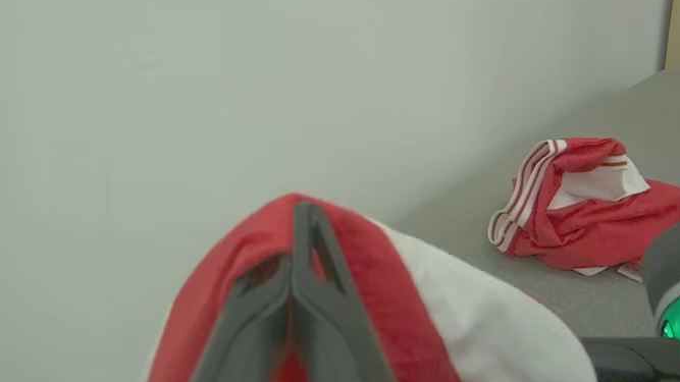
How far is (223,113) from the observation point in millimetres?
625

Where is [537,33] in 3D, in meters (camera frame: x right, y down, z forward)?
(0.403, -0.324, 1.052)

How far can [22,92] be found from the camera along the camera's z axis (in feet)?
1.535

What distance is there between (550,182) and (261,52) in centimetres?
37.9

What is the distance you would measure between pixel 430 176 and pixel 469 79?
193mm

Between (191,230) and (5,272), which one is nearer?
(5,272)

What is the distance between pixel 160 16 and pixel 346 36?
0.926ft

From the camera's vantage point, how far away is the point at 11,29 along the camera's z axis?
1.475ft

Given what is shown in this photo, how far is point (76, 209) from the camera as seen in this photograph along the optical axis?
0.527m

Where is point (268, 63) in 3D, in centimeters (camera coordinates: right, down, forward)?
(-9.5, -17.0, 65.3)

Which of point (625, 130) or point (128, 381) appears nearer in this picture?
point (128, 381)

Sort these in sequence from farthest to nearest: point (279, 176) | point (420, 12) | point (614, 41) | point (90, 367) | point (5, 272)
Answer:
point (614, 41)
point (420, 12)
point (279, 176)
point (90, 367)
point (5, 272)

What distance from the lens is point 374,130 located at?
31.92 inches

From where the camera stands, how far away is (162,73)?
561 mm

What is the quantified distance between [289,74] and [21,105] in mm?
336

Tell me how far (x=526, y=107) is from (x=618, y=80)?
17.45 inches

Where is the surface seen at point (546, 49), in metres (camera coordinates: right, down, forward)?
(0.436, -0.300, 1.089)

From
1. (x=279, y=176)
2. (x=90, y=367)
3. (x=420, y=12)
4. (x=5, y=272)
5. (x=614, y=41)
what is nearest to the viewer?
(x=5, y=272)

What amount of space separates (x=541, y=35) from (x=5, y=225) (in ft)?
3.380

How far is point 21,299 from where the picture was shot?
0.507 metres

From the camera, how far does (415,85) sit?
850 millimetres

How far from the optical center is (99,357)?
22.89 inches

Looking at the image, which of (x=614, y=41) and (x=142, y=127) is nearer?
(x=142, y=127)
